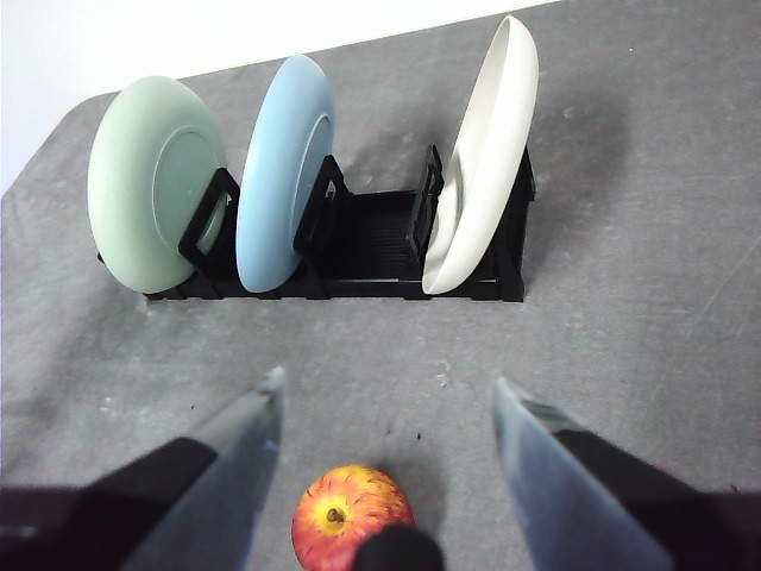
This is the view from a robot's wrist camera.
Work out how far the green plate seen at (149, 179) is from the camera's viewpoint.
0.432m

How much should the claw move across and up or down to aim at the apple?
left: 0.024m / down: 0.167m

How far ahead of the fingertips is the apple, measured along the gripper's pointing direction?
0.127m

lateral offset of the green plate from the gripper fingers?
left: 0.192m

